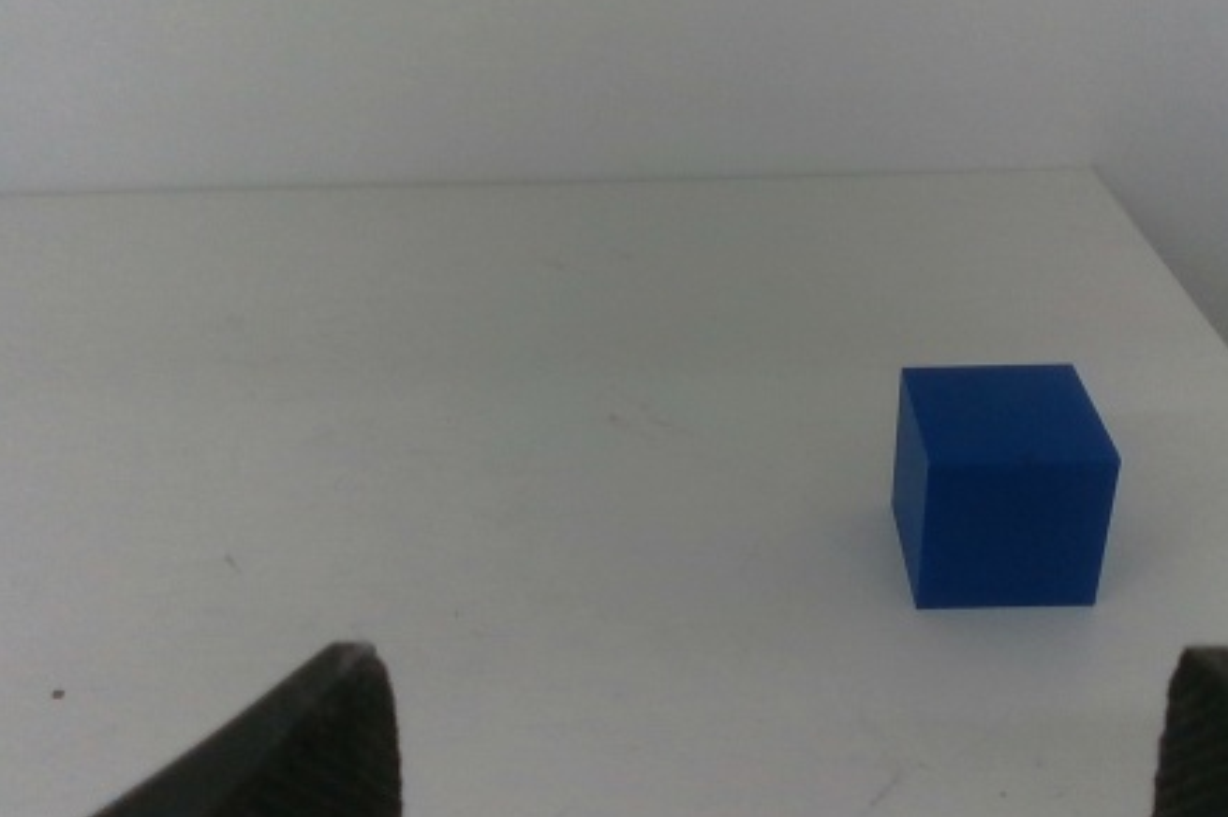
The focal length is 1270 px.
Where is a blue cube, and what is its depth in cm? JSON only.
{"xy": [1004, 484], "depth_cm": 34.1}
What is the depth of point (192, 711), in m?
0.33
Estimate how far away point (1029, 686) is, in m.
0.34
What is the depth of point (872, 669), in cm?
34.3
